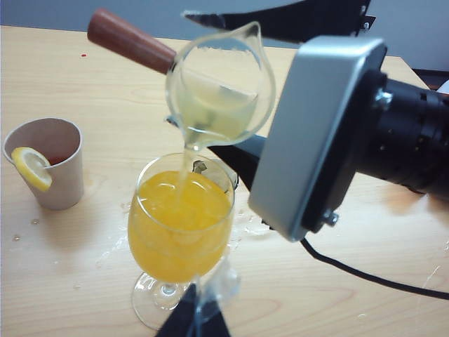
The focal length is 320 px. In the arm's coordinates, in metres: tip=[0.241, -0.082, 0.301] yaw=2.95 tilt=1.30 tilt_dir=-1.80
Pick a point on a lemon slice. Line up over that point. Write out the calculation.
Lemon slice: pixel (30, 163)
Spot straight below the gripper: below the image
Gap right in the image ≈ -0.159 m
Gap up in the image ≈ 0.176 m
Image right, in the arm's axes = (cos(yaw), sin(yaw)) = (cos(2.95), sin(2.95)) = (-0.982, 0.190)
Image up, in the arm's axes = (-sin(yaw), cos(yaw)) = (-0.190, -0.982)
Move = gap right * image right + gap up * image up = -0.159 * (-0.982, 0.190) + 0.176 * (-0.190, -0.982) = (0.123, -0.203) m
Goal = tip + move = (0.241, -0.082) + (0.123, -0.203) = (0.364, -0.285) m
Distance to move = sqrt(0.123^2 + (-0.203)^2) = 0.237 m
Lined up to begin with (within 0.02 m)? 0.237 >= 0.02, so no
